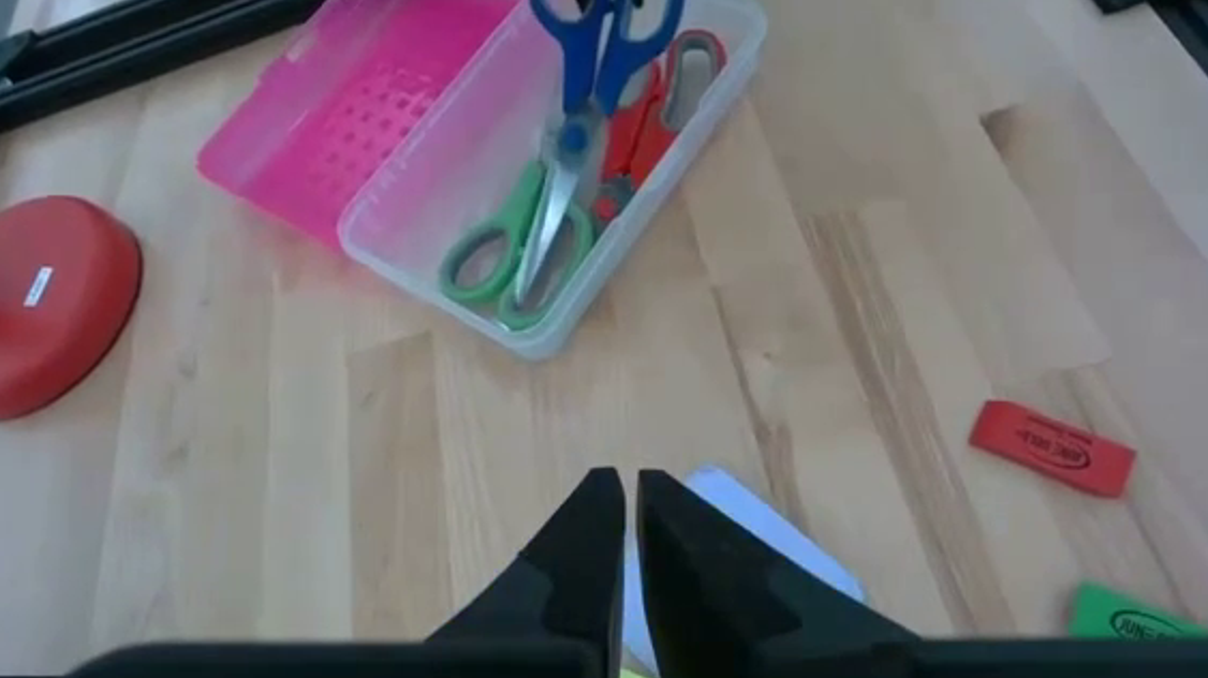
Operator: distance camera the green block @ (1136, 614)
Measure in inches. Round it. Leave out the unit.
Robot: 9
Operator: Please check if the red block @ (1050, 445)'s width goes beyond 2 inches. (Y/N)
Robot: N
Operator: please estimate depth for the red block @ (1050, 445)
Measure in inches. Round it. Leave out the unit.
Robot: 10
